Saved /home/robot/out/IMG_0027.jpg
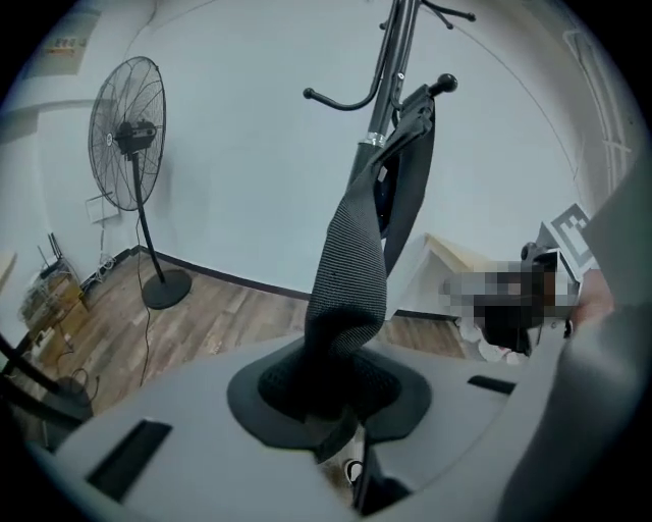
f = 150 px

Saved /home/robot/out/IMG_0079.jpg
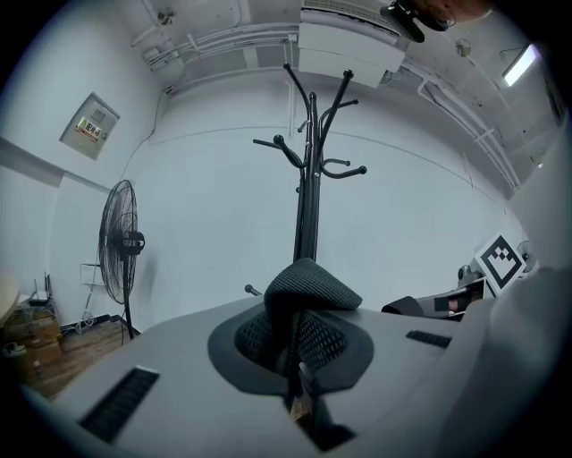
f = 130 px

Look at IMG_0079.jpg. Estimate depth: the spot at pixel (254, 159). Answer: That's 0.998 metres.
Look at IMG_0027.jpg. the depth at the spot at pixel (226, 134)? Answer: 0.629 metres, roughly.
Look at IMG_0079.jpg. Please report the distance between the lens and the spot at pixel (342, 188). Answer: I'd say 0.942 metres.
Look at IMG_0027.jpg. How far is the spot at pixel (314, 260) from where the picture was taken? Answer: Approximately 1.005 metres.
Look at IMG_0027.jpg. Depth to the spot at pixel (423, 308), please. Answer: Somewhere near 1.144 metres.
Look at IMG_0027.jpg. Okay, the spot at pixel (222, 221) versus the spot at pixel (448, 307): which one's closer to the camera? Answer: The spot at pixel (222, 221).
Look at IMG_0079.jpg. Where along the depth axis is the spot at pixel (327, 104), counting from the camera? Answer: Estimated at 1.116 metres.
